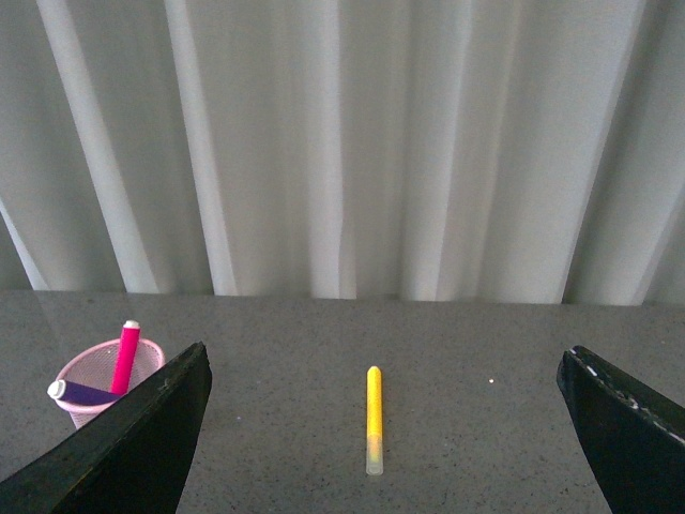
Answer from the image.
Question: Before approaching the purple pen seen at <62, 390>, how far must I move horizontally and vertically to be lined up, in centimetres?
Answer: Left by 23.0 centimeters, down by 18.5 centimeters

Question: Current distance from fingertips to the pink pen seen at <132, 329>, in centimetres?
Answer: 35.9 centimeters

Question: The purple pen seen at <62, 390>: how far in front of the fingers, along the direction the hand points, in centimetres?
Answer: 16.1 centimeters

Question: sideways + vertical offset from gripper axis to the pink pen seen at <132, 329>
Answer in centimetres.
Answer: Left by 20.5 centimeters, down by 18.1 centimeters

